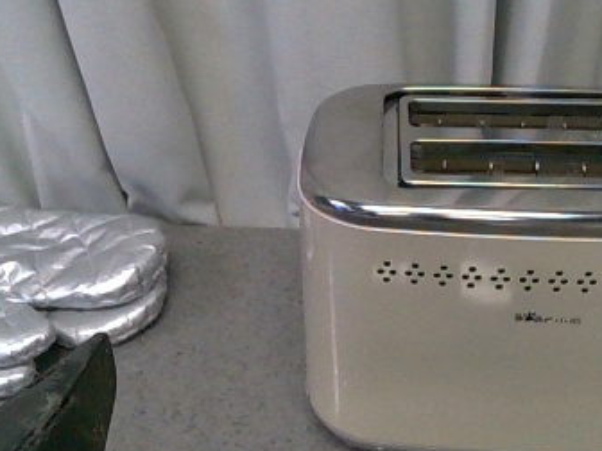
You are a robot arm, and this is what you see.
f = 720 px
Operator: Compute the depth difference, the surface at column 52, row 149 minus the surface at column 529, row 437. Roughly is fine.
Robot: By about 22 cm.
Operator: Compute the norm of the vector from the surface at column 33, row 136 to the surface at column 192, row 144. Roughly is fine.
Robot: Straight line: 13 cm.
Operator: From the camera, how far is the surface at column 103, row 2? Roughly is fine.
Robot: Estimated at 52 cm.
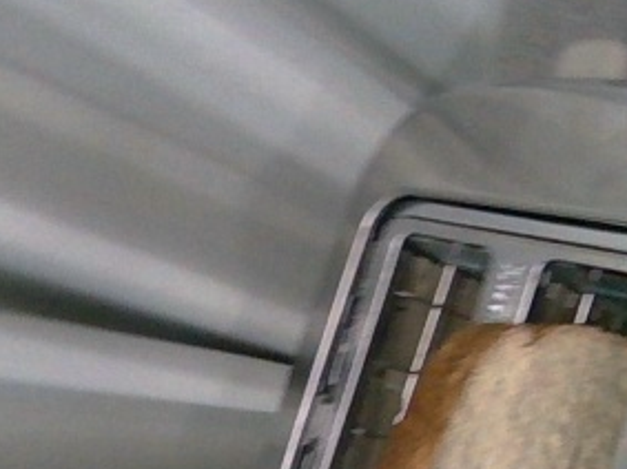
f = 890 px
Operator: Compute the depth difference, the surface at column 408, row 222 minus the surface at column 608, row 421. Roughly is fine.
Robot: By about 6 cm.
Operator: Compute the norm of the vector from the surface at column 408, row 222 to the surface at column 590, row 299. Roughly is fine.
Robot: Straight line: 7 cm.
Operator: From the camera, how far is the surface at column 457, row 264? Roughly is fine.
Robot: Estimated at 29 cm.
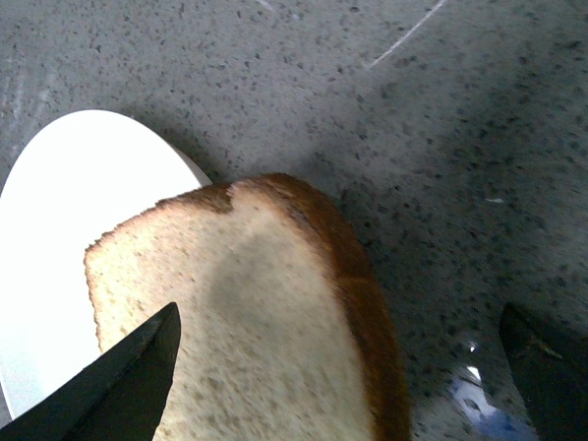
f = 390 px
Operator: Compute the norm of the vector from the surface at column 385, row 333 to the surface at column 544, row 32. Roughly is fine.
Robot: Straight line: 8 cm.
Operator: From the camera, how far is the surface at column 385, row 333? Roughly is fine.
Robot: Estimated at 8 cm.
